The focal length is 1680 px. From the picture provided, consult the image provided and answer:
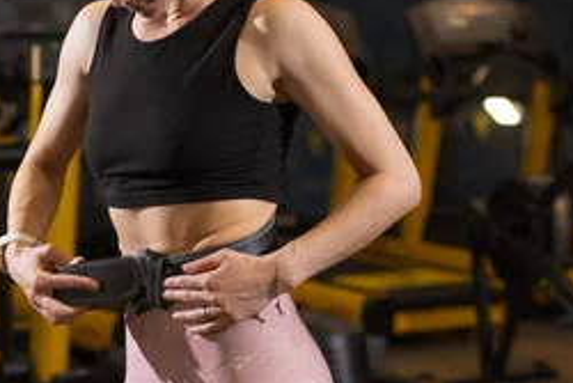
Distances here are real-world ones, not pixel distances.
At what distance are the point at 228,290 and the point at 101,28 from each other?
43 centimetres

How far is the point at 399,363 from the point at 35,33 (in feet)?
7.40

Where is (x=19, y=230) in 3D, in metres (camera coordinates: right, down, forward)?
(-0.35, 0.05, 2.20)

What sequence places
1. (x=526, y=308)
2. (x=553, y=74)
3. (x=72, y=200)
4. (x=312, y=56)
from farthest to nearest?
(x=553, y=74) > (x=526, y=308) > (x=72, y=200) > (x=312, y=56)

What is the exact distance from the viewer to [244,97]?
6.56 ft

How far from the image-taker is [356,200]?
2016 millimetres

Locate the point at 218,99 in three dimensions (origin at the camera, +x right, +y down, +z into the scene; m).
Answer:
(-0.08, -0.11, 1.99)

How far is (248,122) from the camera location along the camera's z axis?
6.59 feet

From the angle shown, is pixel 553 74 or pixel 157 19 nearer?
pixel 157 19

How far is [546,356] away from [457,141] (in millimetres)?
2296

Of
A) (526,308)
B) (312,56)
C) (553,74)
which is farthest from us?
(553,74)

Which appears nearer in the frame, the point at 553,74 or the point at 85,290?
the point at 85,290

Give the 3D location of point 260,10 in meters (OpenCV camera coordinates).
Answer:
(-0.03, -0.22, 2.01)

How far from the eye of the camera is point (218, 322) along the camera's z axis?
1943mm

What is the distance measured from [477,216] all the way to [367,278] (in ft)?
3.74

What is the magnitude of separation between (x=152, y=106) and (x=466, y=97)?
530cm

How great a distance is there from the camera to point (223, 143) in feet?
6.56

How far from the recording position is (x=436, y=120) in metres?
7.55

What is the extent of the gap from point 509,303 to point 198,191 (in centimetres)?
444

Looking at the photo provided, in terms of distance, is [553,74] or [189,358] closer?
[189,358]

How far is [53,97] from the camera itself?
2252mm

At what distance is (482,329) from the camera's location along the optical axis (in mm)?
6384

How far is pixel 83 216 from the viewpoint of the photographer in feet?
28.0
